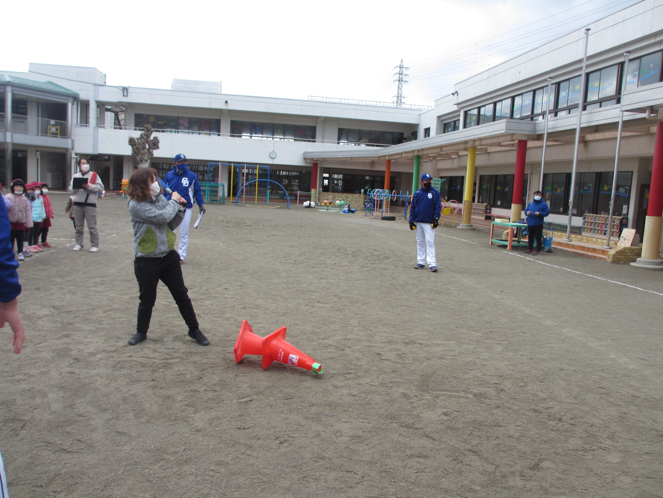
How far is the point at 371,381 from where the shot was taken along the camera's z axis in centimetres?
416

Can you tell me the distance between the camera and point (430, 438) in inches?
128

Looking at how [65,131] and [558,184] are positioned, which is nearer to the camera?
[558,184]

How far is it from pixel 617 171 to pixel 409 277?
8670 millimetres

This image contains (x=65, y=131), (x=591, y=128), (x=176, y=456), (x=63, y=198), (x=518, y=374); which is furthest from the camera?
(x=65, y=131)

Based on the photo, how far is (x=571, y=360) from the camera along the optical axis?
4.92 meters

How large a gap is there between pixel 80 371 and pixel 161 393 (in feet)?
2.82

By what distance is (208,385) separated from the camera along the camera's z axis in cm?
394

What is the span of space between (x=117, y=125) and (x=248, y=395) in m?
41.4

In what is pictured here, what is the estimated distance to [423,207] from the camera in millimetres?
10117

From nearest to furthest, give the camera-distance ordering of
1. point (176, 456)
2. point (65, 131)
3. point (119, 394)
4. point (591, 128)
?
1. point (176, 456)
2. point (119, 394)
3. point (591, 128)
4. point (65, 131)

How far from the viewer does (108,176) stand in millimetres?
42375

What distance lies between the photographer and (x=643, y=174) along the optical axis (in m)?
17.9

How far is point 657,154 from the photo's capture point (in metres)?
12.5

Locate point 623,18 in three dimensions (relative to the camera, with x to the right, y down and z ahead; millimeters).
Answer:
(10259, -8075, 17156)

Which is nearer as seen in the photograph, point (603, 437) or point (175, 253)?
point (603, 437)

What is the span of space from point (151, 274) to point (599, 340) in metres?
5.02

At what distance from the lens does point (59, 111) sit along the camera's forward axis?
1463 inches

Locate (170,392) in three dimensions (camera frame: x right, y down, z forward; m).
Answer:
(-1.24, 1.11, 3.77)

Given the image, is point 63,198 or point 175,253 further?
point 63,198

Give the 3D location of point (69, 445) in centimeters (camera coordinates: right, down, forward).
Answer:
(-161, 121, 300)

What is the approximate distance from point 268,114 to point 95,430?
40.4m

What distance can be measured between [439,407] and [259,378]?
1.51 m
